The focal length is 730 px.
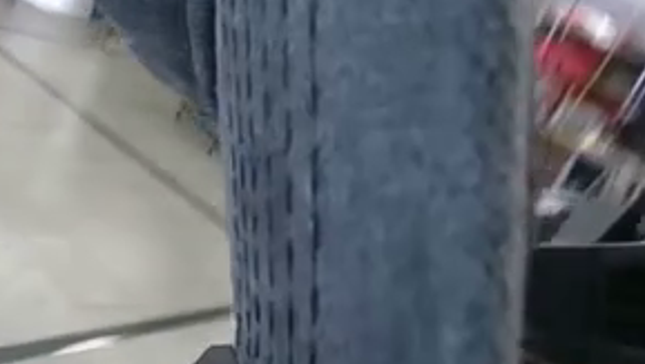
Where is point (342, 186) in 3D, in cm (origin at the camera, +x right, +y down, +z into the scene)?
(0.1, 0.0, 6.0)

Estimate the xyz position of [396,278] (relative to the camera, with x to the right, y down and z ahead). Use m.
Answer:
(0.006, 0.008, 0.058)

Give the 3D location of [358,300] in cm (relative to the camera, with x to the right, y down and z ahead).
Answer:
(0.3, 1.0, 5.9)

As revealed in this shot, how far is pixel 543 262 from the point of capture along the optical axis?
183mm

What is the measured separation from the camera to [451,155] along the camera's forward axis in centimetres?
5.8

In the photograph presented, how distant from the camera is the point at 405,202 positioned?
0.06m

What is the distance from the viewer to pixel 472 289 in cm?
5.8

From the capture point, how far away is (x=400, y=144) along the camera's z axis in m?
0.06

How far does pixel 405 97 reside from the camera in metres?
0.06

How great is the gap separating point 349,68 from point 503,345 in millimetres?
25

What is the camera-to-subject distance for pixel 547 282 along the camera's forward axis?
7.16 inches

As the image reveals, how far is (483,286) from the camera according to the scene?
0.192 ft

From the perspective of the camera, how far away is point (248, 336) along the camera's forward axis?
0.253 ft
